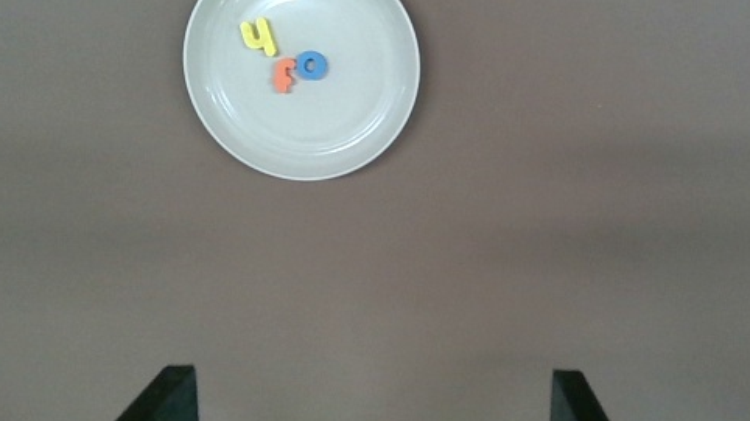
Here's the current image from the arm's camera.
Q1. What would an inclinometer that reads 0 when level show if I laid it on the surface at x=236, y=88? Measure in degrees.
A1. 7

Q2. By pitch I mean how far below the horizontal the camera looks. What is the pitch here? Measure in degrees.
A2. 70

